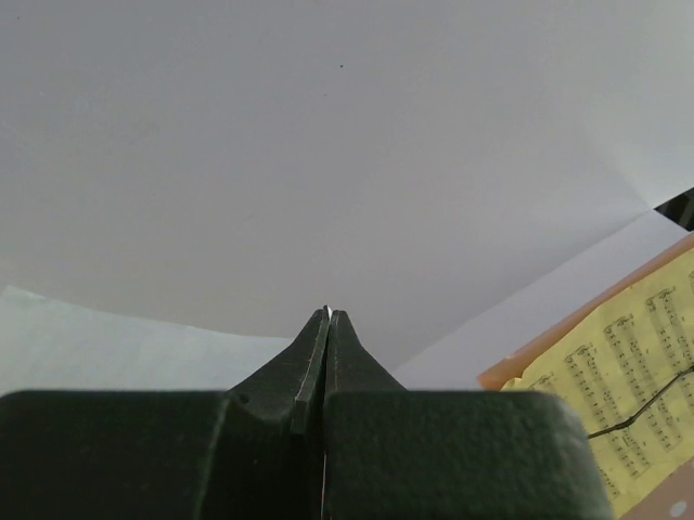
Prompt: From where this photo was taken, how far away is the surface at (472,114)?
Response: Somewhere near 48.9 cm.

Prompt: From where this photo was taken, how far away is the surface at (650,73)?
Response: Somewhere near 52.7 cm.

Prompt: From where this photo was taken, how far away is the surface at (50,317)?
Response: Somewhere near 47.3 cm.

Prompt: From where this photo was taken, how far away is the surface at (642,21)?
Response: Somewhere near 46.9 cm.

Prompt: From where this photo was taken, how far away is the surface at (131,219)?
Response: Somewhere near 42.8 cm.

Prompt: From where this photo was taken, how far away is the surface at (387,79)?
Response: Somewhere near 42.5 cm.

